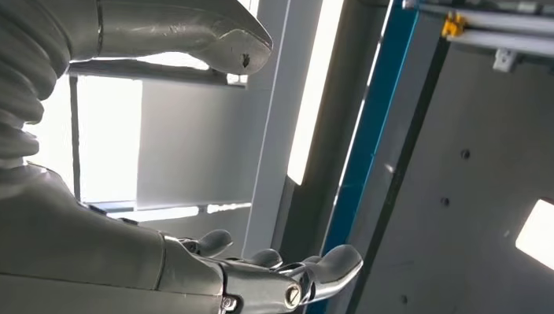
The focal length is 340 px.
Of the two, pixel 408,16 and pixel 484,57, the one nearest the camera is pixel 408,16.
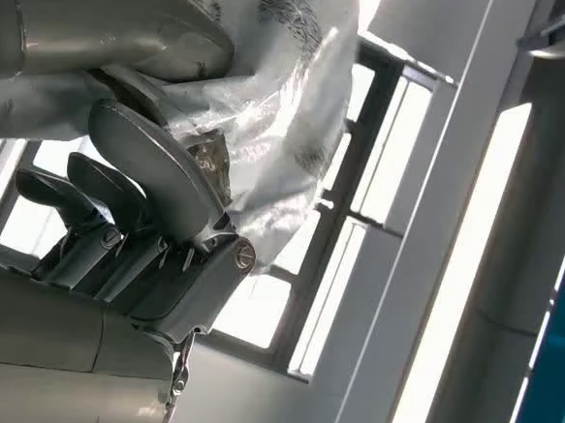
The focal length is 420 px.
Of the two, pixel 437,206 and pixel 441,330, the one nearest the camera is pixel 441,330.
